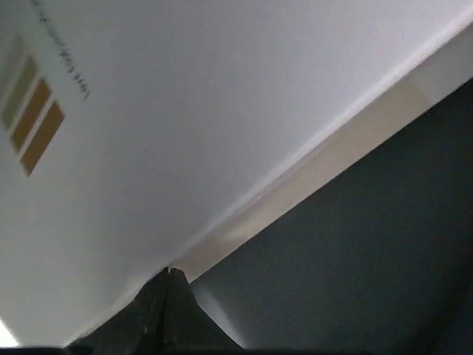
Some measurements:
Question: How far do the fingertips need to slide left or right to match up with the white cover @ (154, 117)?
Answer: 0.4 cm to the left

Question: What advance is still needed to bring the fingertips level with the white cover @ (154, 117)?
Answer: 3.0 cm

